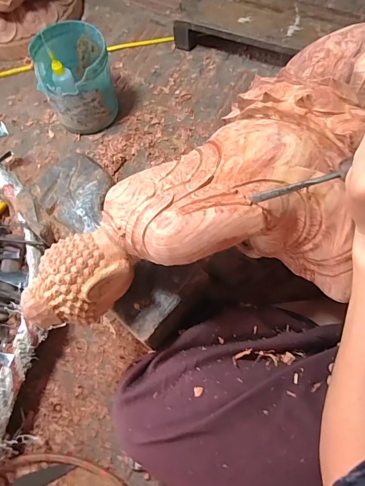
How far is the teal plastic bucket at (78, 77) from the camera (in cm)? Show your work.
Opposite edges: (62, 21), (85, 134)
Physical span ≈ 18.3 cm
Span in the image = √((85 - 62)² + (134 - 21)²) = 115 px
Focal length ≈ 350 px
Distance = focal length × physical span / span in the image = 350 × 18.3 / 115 = 55.7 cm
